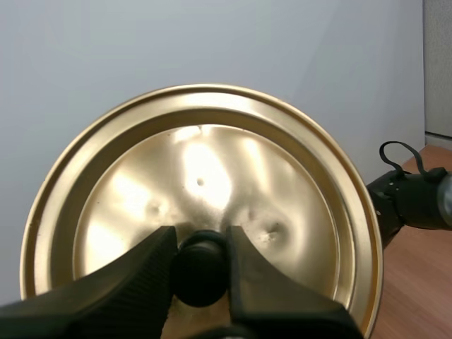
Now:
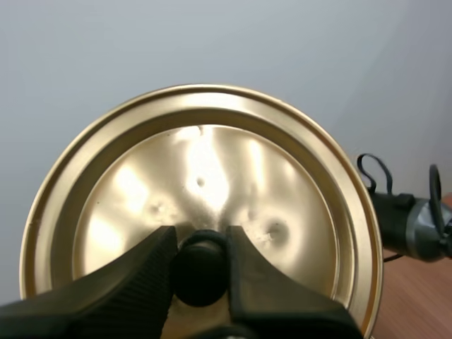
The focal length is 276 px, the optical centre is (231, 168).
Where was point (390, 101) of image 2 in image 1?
[337, 85]
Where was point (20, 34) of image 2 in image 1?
out of view
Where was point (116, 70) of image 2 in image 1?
[31, 72]
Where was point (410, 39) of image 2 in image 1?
[349, 22]
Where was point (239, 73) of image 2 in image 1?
[178, 67]
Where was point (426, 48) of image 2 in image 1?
[364, 31]
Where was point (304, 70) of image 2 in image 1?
[247, 59]
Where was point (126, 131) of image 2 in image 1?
moved
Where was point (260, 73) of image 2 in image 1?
[202, 65]
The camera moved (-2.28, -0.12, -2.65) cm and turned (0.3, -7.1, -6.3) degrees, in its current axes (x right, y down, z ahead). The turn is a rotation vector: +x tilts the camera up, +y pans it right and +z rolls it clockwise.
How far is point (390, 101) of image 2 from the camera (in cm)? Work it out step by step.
Same point in image 1: (337, 85)
Lens distortion: small
Without the rotation = (337, 85) rotated by (-0.3, 7.1, 6.3) degrees = (387, 96)
Parallax in y = 96 − 101 = -5 px, too small to triangulate
Estimated depth ≈ 54.9 cm
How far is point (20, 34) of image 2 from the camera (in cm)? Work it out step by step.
Same point in image 1: out of view, so can't triangulate
Estimated depth ≈ 32.2 cm
